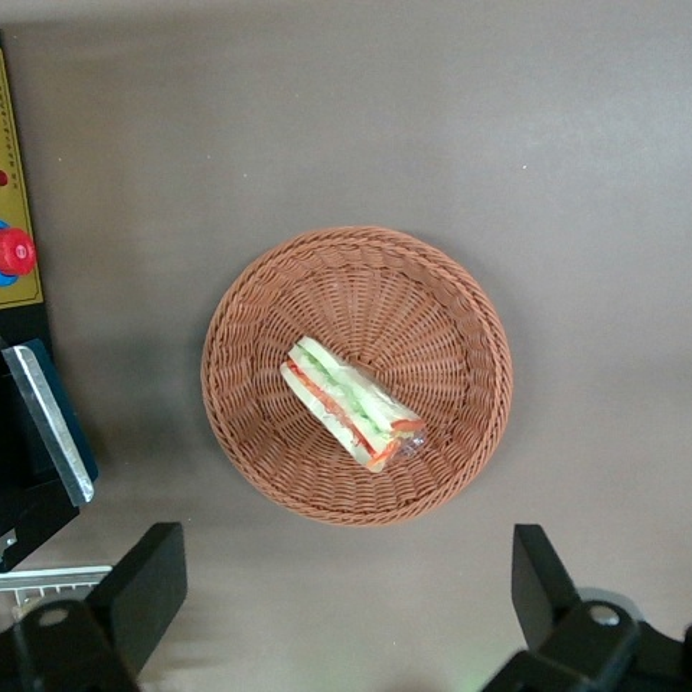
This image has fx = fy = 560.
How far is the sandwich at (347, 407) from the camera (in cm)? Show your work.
Actual size ≈ 5.9 cm
Opposite edges: (330, 431), (369, 379)
Size in pixels = √((369 − 330)² + (431 − 379)²) = 65 px
Distance = focal length × actual size / size in pixels = 560 × 5.9 / 65 = 50.8 cm
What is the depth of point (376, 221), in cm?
54.4
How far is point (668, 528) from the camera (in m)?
0.610
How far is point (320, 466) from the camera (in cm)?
58.8
